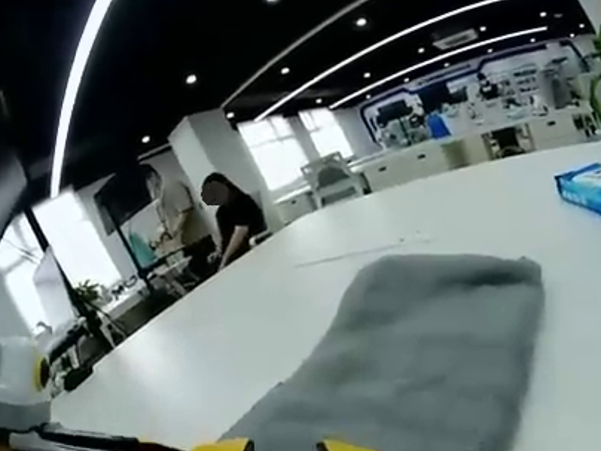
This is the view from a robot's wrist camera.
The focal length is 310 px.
1. Looking at this photo, what's the depth of point <167, 383>, in metres? Tell me briefly.
The camera is 0.353 metres from point <167, 383>.
2. Checking: how far is point <57, 152> from my camera right now, in metres? Tell me briefly.
It's roughly 2.574 metres from the lens.
3. What's the spatial distance between point <253, 136> and point <67, 417>, in metres? Tell me briefly.
Straight line: 5.321 metres.
4. How far from point <328, 133> is point <186, 399>, in metres? Tell me briefly.
About 5.924 metres apart.
